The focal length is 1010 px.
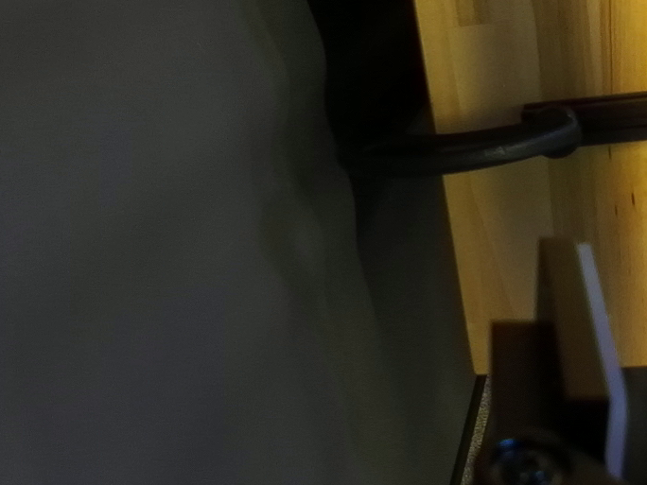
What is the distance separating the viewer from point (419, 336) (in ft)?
2.354

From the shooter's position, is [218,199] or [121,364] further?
[218,199]

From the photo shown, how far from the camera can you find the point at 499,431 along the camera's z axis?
0.107m

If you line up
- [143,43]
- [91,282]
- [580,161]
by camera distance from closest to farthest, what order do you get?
[91,282], [143,43], [580,161]

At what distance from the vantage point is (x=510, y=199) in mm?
531

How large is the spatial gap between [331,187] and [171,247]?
183mm

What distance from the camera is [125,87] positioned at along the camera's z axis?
440 mm

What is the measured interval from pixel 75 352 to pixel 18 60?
0.108 m

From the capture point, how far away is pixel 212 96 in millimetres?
507

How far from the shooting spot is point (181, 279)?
0.465 meters

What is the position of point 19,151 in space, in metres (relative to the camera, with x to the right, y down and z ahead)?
(-0.106, -0.032, 0.376)

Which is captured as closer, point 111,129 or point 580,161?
point 111,129

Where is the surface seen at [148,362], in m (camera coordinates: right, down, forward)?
(-0.073, 0.051, 0.436)

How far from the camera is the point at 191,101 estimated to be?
0.490 m

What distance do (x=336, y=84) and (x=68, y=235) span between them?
27.5 cm

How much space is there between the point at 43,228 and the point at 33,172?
20 millimetres

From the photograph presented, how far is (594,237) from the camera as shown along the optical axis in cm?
52.6

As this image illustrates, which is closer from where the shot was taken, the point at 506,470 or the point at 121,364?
the point at 506,470

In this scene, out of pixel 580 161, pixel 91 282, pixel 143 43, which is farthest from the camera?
pixel 580 161

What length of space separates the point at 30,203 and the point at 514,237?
263 millimetres

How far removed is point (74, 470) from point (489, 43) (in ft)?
0.913

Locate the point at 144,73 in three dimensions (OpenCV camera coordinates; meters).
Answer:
(-0.076, -0.073, 0.455)

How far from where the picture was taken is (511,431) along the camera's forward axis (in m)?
0.106
